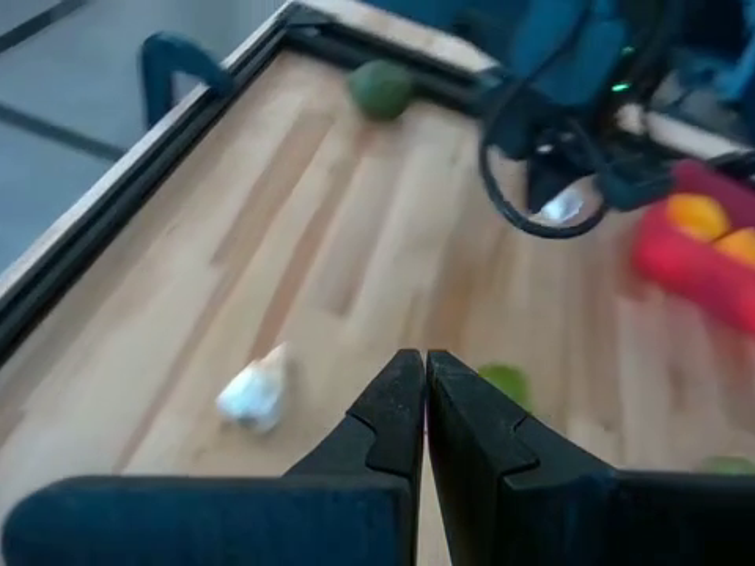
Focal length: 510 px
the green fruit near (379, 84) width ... 65 millimetres.
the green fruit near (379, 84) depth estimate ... 520 millimetres.
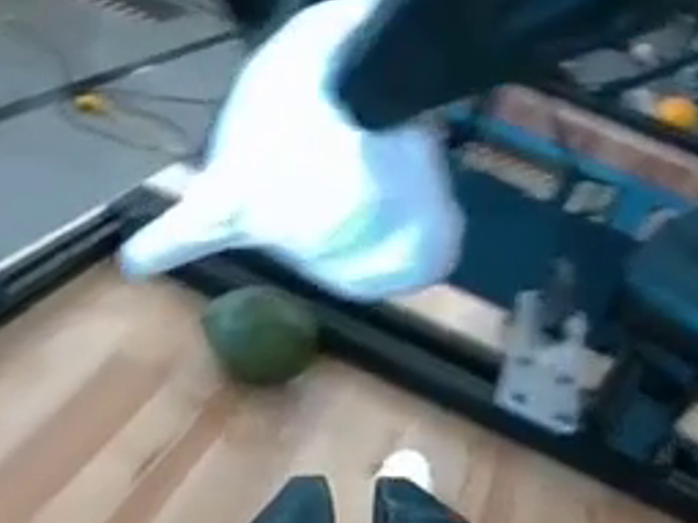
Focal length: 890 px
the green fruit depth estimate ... 518 millimetres.
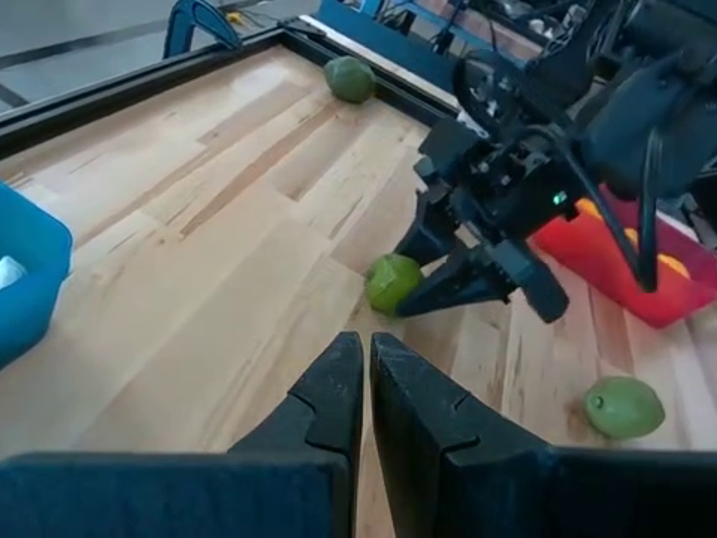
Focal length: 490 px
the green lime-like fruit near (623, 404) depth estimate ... 360 millimetres.
